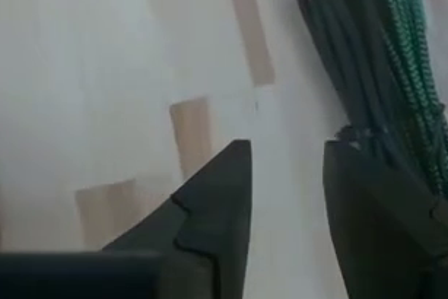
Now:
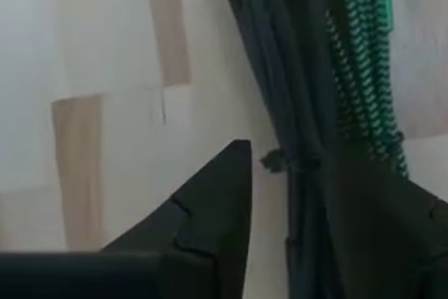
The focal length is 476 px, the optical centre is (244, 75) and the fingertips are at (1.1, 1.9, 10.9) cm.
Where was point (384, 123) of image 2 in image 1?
[429, 96]
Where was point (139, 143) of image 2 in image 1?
[239, 131]
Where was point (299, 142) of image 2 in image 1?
[368, 115]
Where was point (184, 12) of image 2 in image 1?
[264, 29]
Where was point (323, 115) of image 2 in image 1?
[383, 94]
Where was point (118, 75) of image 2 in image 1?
[217, 81]
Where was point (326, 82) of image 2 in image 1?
[382, 69]
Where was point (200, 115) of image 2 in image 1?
[285, 105]
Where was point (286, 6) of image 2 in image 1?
[351, 18]
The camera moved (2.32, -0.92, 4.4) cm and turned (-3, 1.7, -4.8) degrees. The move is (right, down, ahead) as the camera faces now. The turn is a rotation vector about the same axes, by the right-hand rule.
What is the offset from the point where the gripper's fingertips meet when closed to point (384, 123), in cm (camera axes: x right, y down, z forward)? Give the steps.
In image 1: (429, 96)
Lens distortion: small
Corrected for the turn = (429, 96) rotated by (3, -1.7, 4.8) degrees = (411, 86)
Shift in y = 86 - 123 = -37 px
Pixels from centre = 86 - 75 = 11 px
Depth = (focal length * move down - pixels from centre * move ahead) / shift = (476 * (-0.92) - 11 * 4.4) / (-37) = (-437.92 - 48.4) / (-37) = -486.32 / (-37) = 13.1 cm
Right of the camera = (x - centre x) * depth / focal length = (384 - 244) * 13.1 / 476 = 3.9 cm
Down from the camera = (y - centre y) * depth / focal length = (123 - 75) * 13.1 / 476 = 1.3 cm
From the fingertips = (right, down, depth) - fingertips = (3.9, 1.3, 13.1) - (1.1, 1.9, 10.9) = (2.8, -0.6, 2.2) cm
Is that point where the fingertips would close? no
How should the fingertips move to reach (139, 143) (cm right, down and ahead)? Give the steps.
In image 1: (239, 131)
Lens distortion: small
Corrected for the turn = (239, 131) rotated by (3, -1.7, 4.8) degrees = (221, 105)
Shift in x = 221 - 139 = 82 px
Pixels from centre = 221 - 244 = -23 px
Depth = (focal length * move right - pixels from centre * move ahead) / shift = (476 * 2.32 - (-23) * 4.4) / 82 = (1104.32 - (-101.2)) / 82 = 1205.52 / 82 = 14.7 cm
Right of the camera = (x - centre x) * depth / focal length = (139 - 244) * 14.7 / 476 = -3.2 cm
Down from the camera = (y - centre y) * depth / focal length = (143 - 75) * 14.7 / 476 = 2.1 cm
From the fingertips = (right, down, depth) - fingertips = (-3.2, 2.1, 14.7) - (1.1, 1.9, 10.9) = (-4.3, 0.2, 3.8) cm
Is that point where the fingertips would close? no
